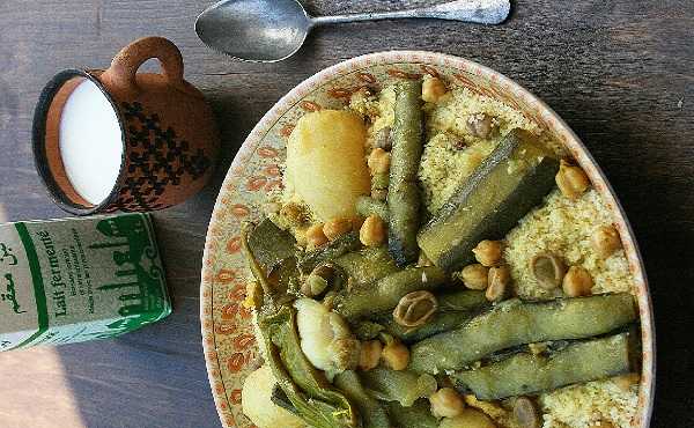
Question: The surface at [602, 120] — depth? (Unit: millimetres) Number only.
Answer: 742

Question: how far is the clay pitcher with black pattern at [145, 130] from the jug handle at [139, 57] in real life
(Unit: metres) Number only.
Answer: 0.045

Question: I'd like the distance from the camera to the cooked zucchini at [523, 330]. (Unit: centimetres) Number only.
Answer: 70.8

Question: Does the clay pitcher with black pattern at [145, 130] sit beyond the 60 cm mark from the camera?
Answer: Yes

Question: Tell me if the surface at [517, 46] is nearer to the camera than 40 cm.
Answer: No

